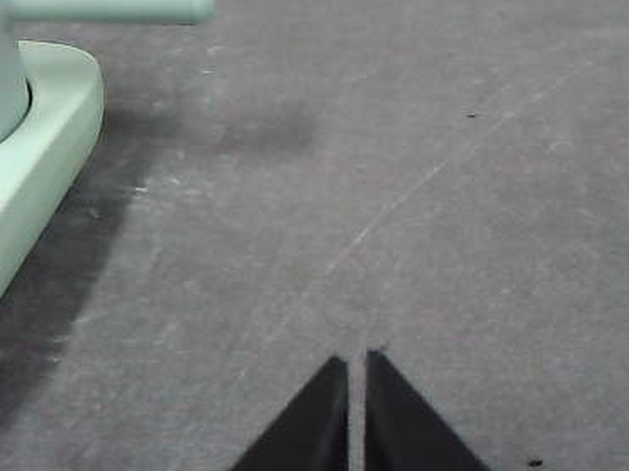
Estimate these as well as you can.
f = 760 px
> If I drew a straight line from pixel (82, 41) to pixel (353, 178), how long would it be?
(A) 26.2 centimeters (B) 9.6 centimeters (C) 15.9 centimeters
A
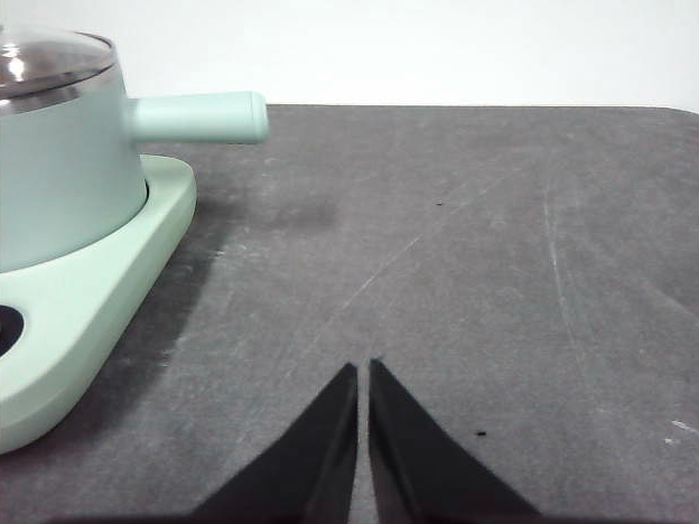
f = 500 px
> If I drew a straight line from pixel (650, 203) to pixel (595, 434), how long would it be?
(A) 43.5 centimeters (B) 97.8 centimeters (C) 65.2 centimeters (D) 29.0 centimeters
D
